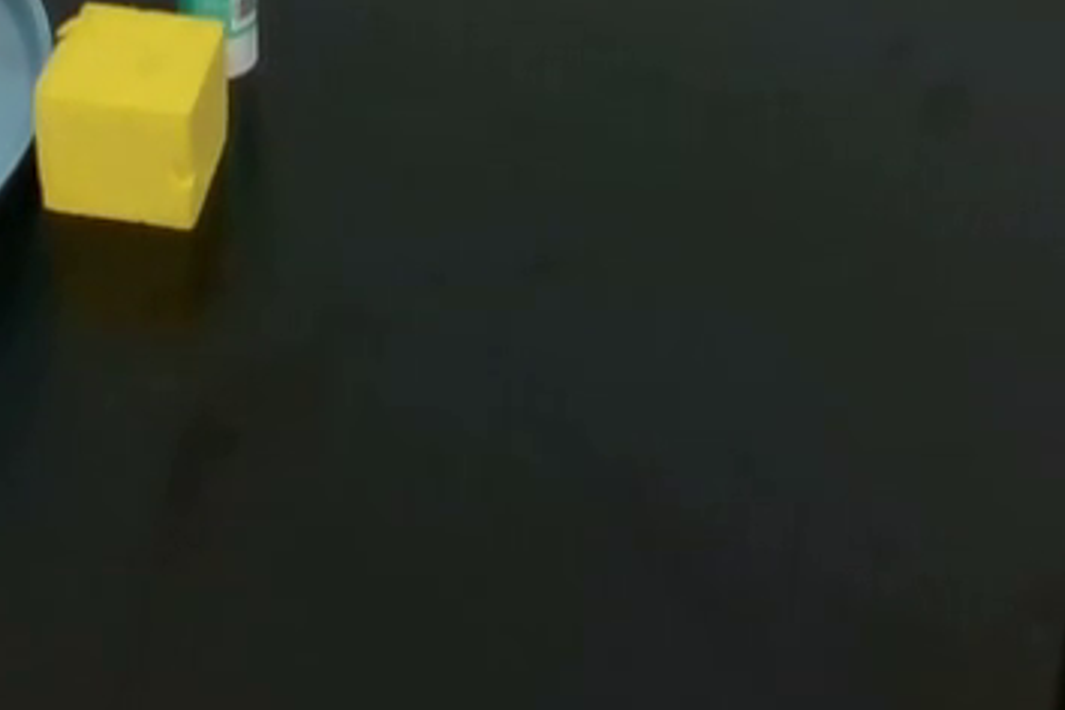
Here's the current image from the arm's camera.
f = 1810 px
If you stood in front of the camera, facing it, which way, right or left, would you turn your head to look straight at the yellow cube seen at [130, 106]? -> right
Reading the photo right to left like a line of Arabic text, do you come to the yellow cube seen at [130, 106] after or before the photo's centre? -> after
